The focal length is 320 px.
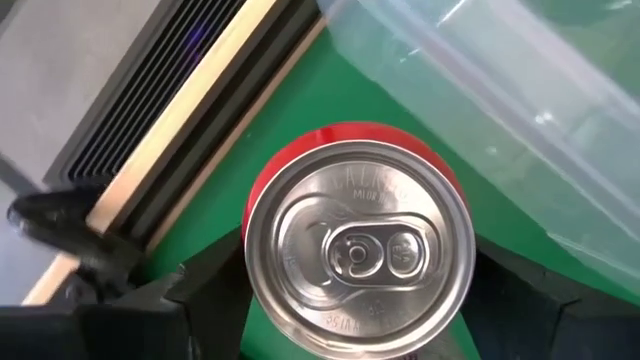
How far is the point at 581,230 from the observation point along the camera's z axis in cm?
19.3

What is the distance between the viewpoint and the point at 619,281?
0.633 ft

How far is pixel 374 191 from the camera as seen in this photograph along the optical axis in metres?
0.079

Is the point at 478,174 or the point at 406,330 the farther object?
the point at 478,174

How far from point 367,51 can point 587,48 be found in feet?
0.413

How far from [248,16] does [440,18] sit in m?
0.110

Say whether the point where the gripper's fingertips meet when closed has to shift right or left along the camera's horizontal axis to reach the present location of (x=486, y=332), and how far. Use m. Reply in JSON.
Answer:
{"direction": "right", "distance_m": 0.032}

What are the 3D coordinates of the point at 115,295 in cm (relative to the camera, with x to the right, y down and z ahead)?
(-12.4, 6.7, 19.2)

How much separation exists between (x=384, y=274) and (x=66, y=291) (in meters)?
0.205

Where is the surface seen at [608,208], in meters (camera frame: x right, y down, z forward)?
(0.170, 0.015, 0.191)

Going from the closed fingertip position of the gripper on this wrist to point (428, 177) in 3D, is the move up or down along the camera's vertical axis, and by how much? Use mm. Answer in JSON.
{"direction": "up", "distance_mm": 20}

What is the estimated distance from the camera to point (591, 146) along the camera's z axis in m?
0.189

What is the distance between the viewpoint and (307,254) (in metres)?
0.082

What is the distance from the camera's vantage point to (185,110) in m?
0.179

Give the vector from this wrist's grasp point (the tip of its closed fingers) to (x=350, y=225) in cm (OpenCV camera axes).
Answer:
(-0.3, -0.9, -3.0)

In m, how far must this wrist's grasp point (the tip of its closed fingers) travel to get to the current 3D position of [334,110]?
0.107

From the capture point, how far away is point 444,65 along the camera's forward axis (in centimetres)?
19.0

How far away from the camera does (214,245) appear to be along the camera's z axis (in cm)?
8.8

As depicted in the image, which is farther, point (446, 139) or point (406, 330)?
point (446, 139)

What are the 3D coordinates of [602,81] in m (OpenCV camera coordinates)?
(0.162, -0.059, 0.185)

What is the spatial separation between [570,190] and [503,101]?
2.64 inches

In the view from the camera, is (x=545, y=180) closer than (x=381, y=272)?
No

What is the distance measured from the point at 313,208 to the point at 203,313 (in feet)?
0.110

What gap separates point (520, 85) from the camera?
188 mm

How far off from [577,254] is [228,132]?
0.224m
